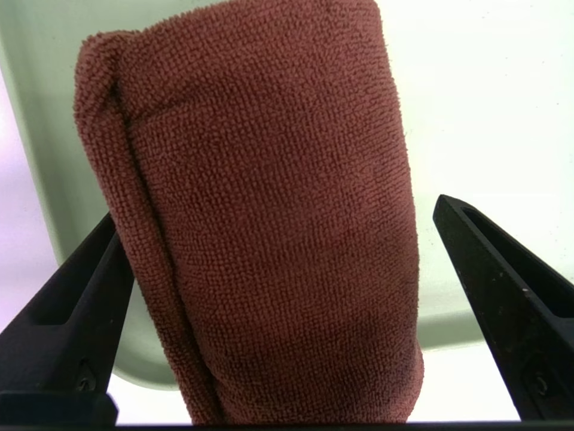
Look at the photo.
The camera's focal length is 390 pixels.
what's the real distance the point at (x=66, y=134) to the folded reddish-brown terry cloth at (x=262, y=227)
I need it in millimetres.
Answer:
Approx. 93 mm
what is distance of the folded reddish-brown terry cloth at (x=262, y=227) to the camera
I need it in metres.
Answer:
Approx. 0.082 m
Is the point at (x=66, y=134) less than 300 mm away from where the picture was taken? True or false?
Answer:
True
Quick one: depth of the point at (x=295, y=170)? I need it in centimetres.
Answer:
Approx. 8.1 cm
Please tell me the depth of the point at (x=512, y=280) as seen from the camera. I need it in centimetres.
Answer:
Approx. 8.7 cm
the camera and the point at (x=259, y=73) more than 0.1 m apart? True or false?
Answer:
False
